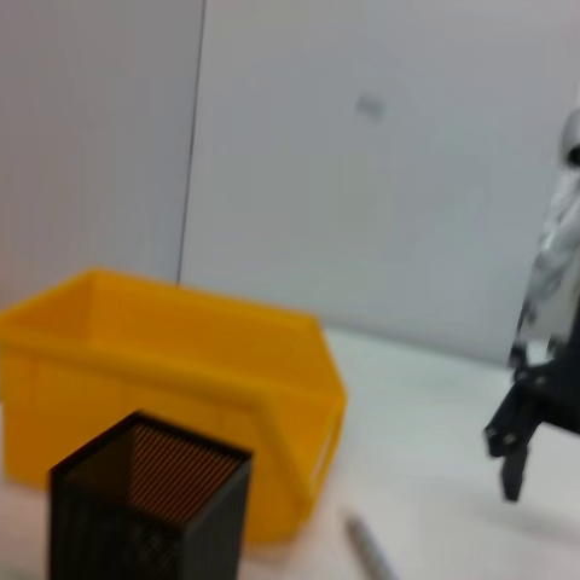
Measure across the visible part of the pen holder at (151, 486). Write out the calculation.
Real size ≈ 9.3 cm
Edges: (51, 496), (247, 496)
Size in pixels = 247 − 51 = 196 px
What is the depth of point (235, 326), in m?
0.548
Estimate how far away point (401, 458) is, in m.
0.597
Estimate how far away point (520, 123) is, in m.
0.755
